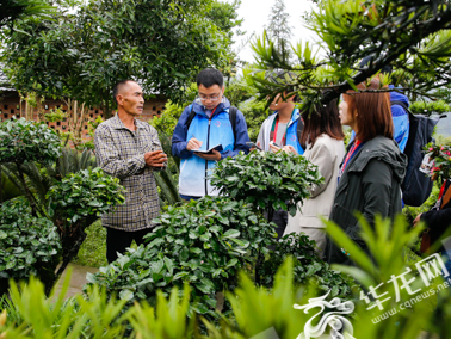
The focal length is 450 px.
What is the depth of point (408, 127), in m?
2.77
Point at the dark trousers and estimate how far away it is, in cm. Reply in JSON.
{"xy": [122, 241], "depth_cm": 305.1}
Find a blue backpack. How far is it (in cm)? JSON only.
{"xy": [415, 158], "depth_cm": 269.4}
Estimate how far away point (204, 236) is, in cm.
178.0
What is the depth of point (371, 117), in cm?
222.0
